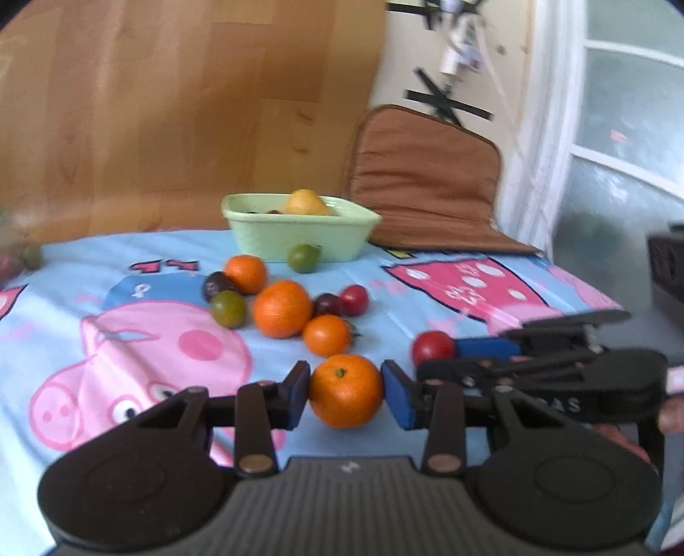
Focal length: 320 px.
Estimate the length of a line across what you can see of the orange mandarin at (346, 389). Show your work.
Physical span ~ 3.5 cm
Edges: (346, 353), (346, 429)
Apparent span = 429 - 353 = 76 px
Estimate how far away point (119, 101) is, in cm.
29.5
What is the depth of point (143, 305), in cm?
21.6
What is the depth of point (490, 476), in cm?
5.2
